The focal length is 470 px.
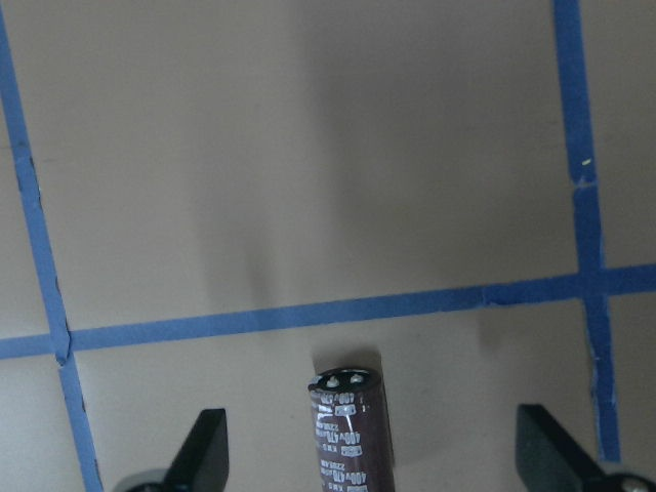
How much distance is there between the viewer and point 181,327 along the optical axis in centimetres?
21.6

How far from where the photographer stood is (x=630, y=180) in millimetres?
182

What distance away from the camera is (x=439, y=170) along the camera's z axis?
192 mm

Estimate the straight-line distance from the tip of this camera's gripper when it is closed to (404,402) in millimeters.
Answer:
50

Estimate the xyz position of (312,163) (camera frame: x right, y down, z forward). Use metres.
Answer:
(-0.009, -0.034, 0.199)

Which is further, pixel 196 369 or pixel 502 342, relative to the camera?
pixel 196 369

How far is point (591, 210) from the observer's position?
18.5cm

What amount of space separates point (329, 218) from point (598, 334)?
118 mm

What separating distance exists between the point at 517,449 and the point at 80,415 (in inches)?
7.82

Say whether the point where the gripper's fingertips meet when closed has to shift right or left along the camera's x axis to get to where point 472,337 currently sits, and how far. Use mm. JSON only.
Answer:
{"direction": "right", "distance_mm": 46}

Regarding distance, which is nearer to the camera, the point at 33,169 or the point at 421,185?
the point at 421,185

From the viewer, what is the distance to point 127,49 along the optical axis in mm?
204

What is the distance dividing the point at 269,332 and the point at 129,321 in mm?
67

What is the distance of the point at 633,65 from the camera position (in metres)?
0.18

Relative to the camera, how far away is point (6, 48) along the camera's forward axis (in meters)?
0.21

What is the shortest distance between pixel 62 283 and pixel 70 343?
0.096 ft

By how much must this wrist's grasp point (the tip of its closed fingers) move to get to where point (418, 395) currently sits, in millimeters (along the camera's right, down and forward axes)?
(25, 6, 44)

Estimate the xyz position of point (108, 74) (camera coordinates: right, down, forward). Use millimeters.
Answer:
(-98, -75, 207)

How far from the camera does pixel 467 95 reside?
187 millimetres

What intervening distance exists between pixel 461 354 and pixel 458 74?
114mm

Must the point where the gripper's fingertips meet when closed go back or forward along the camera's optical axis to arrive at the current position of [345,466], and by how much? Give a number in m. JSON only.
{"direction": "forward", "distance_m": 0.021}

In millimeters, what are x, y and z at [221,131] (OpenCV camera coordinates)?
(-47, -49, 203)

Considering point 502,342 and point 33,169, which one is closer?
point 502,342

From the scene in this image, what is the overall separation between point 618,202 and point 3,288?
27.5 centimetres

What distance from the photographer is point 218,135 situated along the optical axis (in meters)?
0.20
